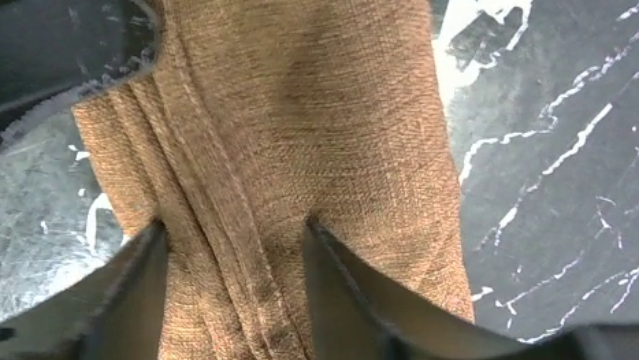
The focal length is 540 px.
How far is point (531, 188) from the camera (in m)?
0.156
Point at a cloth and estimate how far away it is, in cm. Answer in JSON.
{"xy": [288, 106], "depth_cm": 12.6}
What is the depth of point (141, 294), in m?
0.105
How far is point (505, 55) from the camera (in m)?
0.137
